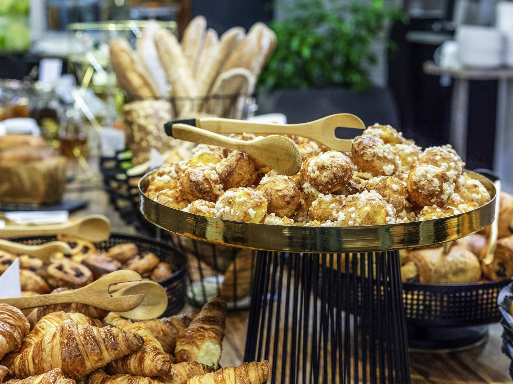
Operator: Please tell me the depth of the wooden salad server at pixel x=303, y=130 as seen from the camera. (Unit: m)
Robot: 0.814 m
Operator: Determine whether the croissant at pixel x=75, y=349 is located at a distance greater than 0.4 m from the camera. Yes or no?
Robot: Yes
Operator: How do the wire basket at pixel x=144, y=246 and the gold round tray at pixel x=318, y=234 compare, which is closer to the camera?
Robot: The gold round tray
Operator: How far is the basket of baguettes at pixel x=195, y=66 from me, looking through this camera? (Unit: m)
Robot: 1.588 m
Operator: What depth does the camera see the surface at x=414, y=236 at? (Unit: m)
Robot: 0.694 m
Operator: The wire basket at pixel x=144, y=246 is how far from the basket of baguettes at pixel x=195, y=66? (Unit: m)
Robot: 0.577 m
Operator: Would you say the surface at x=153, y=299 is behind the surface at x=190, y=45, depth-wise, from the camera's view? Yes or no?
Robot: No
